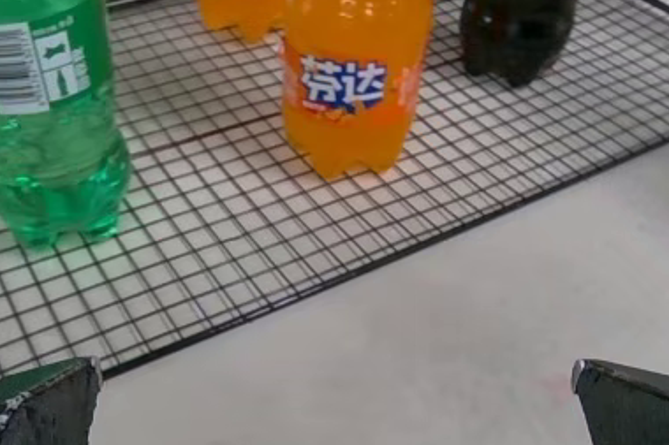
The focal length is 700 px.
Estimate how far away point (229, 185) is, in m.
0.312
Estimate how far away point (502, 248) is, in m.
0.288
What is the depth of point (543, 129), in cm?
34.8
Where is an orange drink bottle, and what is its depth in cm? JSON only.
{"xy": [358, 7], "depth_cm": 25.7}
